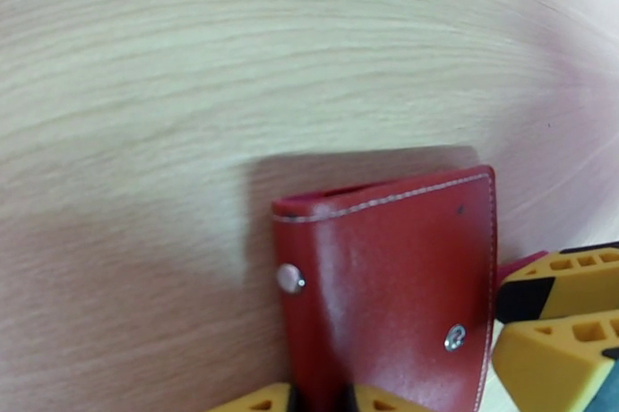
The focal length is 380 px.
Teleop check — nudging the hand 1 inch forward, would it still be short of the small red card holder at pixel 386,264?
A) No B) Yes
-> A
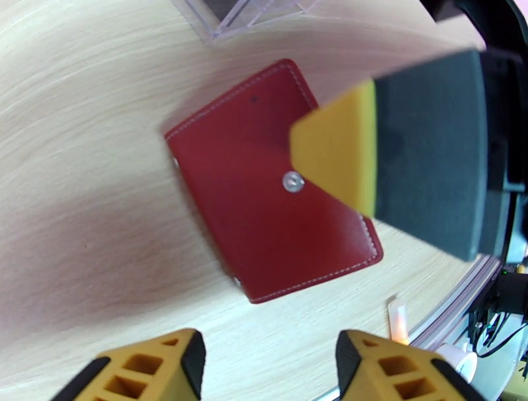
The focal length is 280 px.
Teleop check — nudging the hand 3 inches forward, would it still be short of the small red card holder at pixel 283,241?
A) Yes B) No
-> B
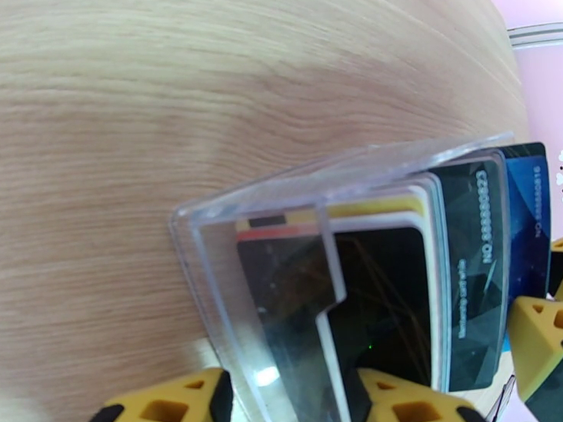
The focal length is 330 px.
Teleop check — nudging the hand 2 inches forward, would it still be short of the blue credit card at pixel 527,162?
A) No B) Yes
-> A
